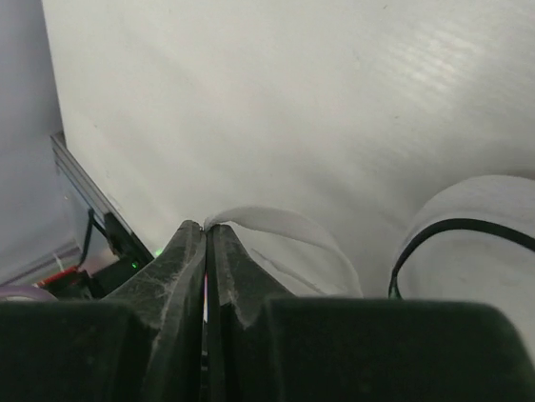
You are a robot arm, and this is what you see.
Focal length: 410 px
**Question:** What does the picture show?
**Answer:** A dark gripper holds a thin strip of white material above a pale surface, with a white item with a black band at the right and some equipment at the left.

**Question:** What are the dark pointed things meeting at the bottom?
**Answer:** Gripper fingers

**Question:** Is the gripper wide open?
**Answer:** No, its fingertips are closed together.

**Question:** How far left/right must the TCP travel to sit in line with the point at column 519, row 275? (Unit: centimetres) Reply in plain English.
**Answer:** 9.9 centimeters right to line up with the point at column 519, row 275.

